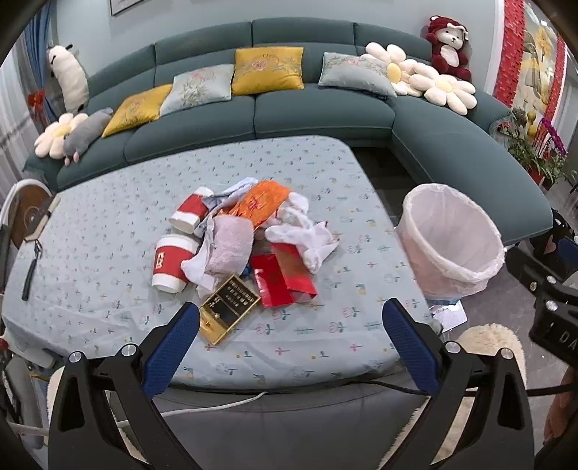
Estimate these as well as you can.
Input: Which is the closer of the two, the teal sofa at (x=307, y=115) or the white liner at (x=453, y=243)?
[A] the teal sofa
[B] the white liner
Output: [B] the white liner
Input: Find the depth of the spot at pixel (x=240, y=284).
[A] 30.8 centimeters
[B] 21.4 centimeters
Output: [A] 30.8 centimeters
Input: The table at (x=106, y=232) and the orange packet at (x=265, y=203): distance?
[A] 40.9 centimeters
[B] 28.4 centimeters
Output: [A] 40.9 centimeters
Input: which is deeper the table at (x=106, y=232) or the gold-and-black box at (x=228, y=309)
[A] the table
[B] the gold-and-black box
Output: [A] the table
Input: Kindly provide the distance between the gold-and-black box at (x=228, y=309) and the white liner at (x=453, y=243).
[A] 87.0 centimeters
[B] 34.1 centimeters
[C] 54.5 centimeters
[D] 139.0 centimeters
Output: [C] 54.5 centimeters
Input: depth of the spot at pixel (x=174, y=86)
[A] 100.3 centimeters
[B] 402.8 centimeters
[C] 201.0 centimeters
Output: [A] 100.3 centimeters
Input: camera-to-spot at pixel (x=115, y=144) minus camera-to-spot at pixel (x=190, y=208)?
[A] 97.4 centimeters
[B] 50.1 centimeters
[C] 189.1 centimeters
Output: [B] 50.1 centimeters
